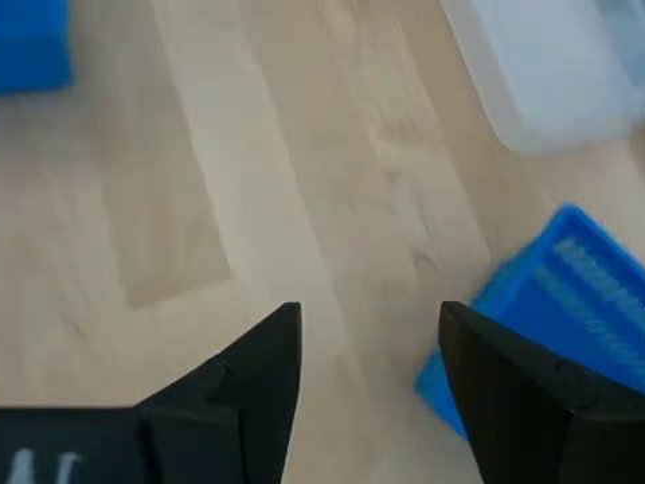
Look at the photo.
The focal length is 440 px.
<question>Robot, is the blue basket at pixel (x=573, y=295) under 10 inches from your finger tips?
(a) Yes (b) No</question>
<answer>(a) Yes</answer>
